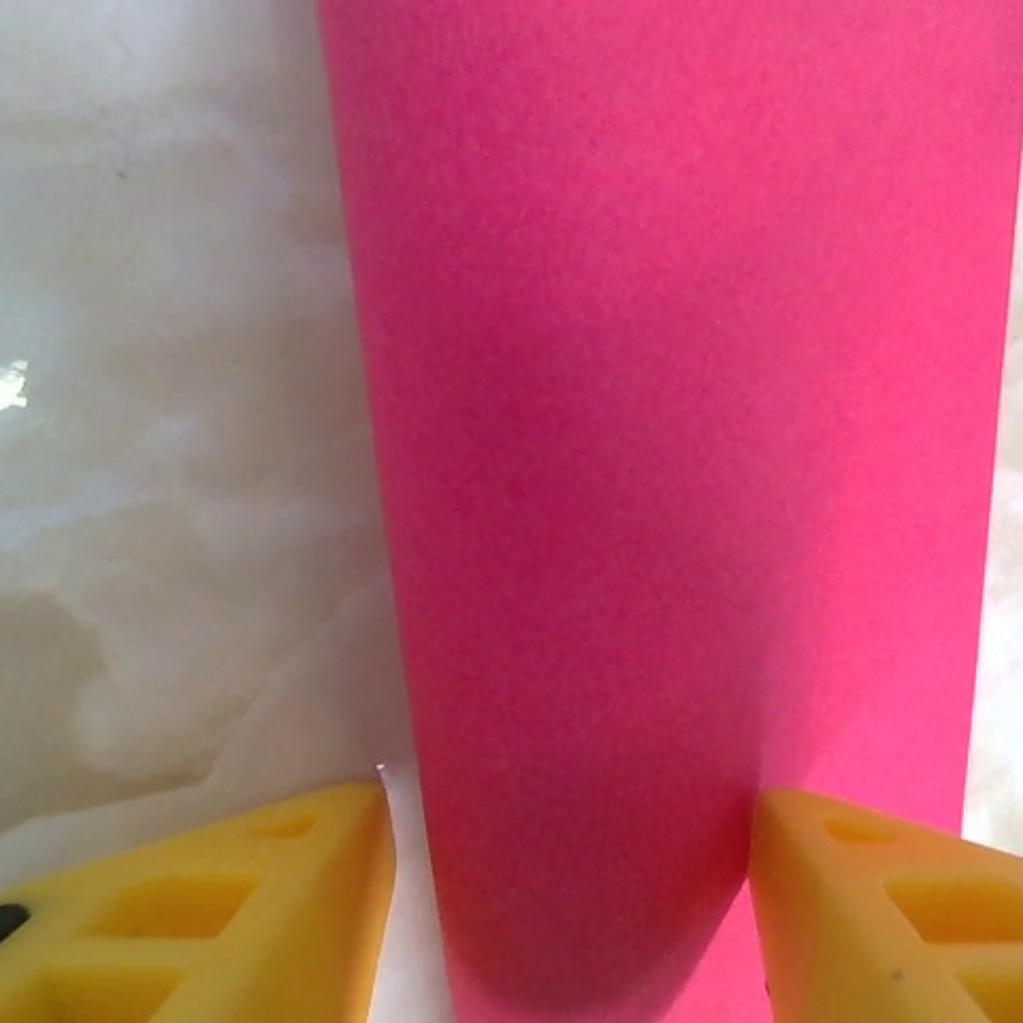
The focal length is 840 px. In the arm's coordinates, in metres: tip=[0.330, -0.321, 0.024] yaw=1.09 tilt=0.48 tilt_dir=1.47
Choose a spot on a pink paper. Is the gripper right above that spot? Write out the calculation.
Pink paper: at (680, 246)
Where the gripper would land: (573, 824)
Gap right in the picture: about 0.011 m
Gap up in the picture: about 0.062 m
Picture right, in the arm's axes = (cos(yaw), sin(yaw)) = (cos(1.09), sin(1.09)) = (0.462, 0.887)
Picture up, in the arm's axes = (-sin(yaw), cos(yaw)) = (-0.887, 0.462)
Move = gap right * picture right + gap up * picture up = 0.011 * (0.462, 0.887) + 0.062 * (-0.887, 0.462) = (-0.050, 0.038) m
Target = tip + move = (0.330, -0.321) + (-0.050, 0.038) = (0.280, -0.283) m
Distance to move = sqrt((-0.050)^2 + 0.038^2) = 0.063 m
Lined up (within 0.02 m)? 0.063 >= 0.02, so no
